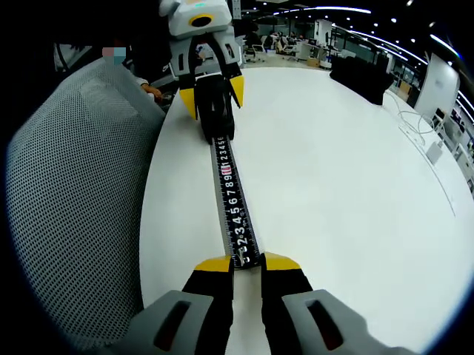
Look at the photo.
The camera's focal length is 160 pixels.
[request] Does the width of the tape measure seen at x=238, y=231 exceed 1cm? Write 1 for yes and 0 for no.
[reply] 1
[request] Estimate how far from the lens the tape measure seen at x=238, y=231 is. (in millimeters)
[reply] 133mm.
